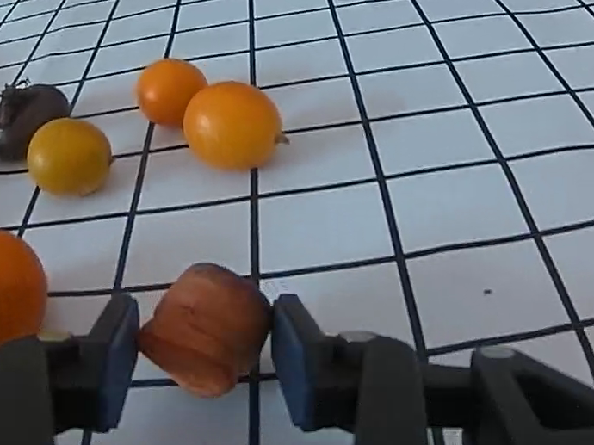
is the fruit at x=71, y=153 over 50 mm wide
Reply YES or NO.
NO
